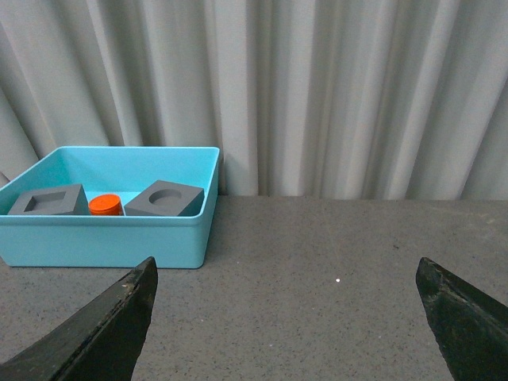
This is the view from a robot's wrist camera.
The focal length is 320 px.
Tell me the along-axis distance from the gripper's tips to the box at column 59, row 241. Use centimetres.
27.0 centimetres.
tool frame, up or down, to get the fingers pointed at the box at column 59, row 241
Down.
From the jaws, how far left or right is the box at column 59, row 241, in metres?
Left: 0.282 metres.
